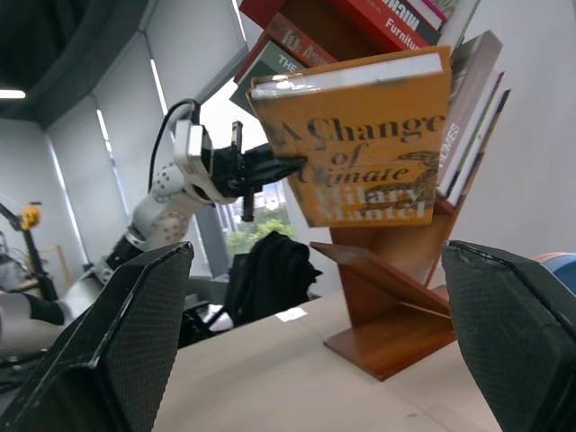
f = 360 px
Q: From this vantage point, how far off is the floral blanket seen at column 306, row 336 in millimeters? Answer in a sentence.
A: There isn't a floral blanket in this view.
Q: Distance of the book seen at column 364, row 143 relative to pixel column 187, row 178 in millimeters? Answer in a sentence.
A: It comes to 179 mm.
